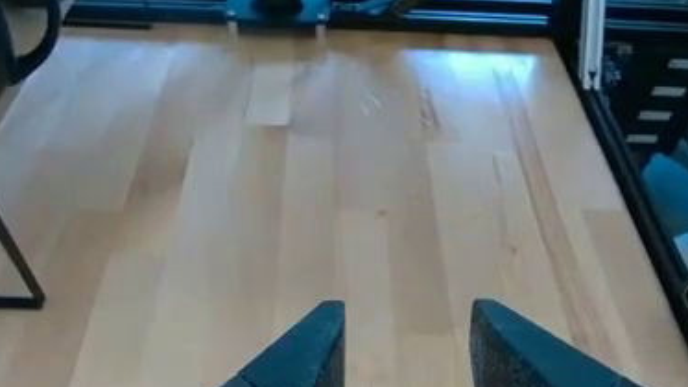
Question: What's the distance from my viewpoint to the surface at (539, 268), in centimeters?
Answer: 51.6 centimeters

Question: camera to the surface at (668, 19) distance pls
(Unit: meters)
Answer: 0.794 meters

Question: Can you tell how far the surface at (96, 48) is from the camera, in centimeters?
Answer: 71.4 centimeters

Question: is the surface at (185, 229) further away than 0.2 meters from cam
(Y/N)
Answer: Y

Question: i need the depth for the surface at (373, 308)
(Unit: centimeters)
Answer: 47.8 centimeters

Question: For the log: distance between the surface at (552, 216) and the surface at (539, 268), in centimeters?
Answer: 6.7 centimeters

